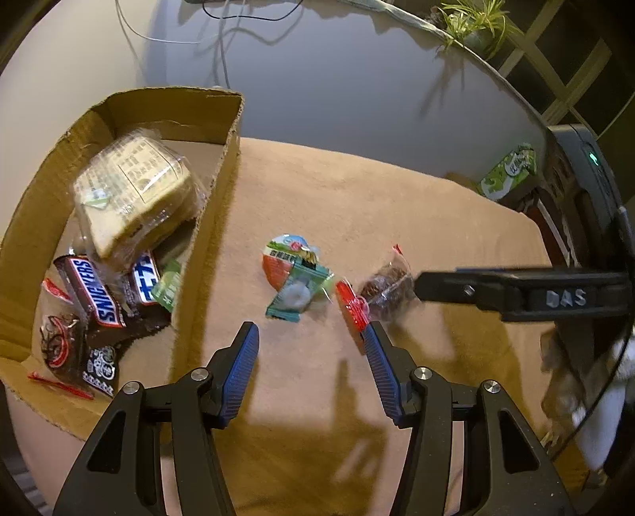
greater camera distance (the green package at (508,170), the round red-green snack pack at (285,258)) = green package
greater camera distance (the spot at pixel (413,204), the wrapped sandwich at (135,194)) = spot at pixel (413,204)
greater camera distance (the spot at pixel (258,239), the spot at pixel (378,340)) = spot at pixel (258,239)
greater camera distance (the spot at pixel (314,375), the spot at pixel (143,257)) = spot at pixel (314,375)
